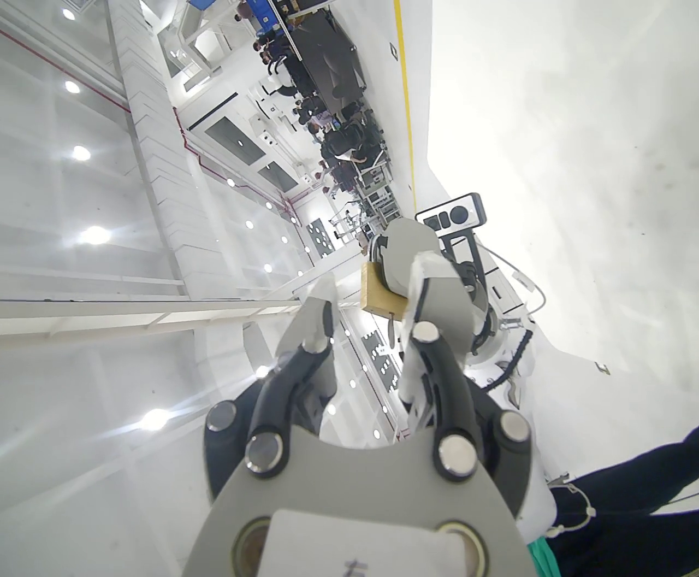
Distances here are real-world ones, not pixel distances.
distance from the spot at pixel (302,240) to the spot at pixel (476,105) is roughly 24.4 ft
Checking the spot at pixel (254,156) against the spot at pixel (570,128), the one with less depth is the spot at pixel (570,128).
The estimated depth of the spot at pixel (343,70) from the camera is 11.7 ft.
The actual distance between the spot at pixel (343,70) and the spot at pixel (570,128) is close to 13.9 ft.
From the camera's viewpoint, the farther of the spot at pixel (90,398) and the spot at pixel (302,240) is the spot at pixel (302,240).
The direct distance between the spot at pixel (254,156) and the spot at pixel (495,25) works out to 22.5 ft.
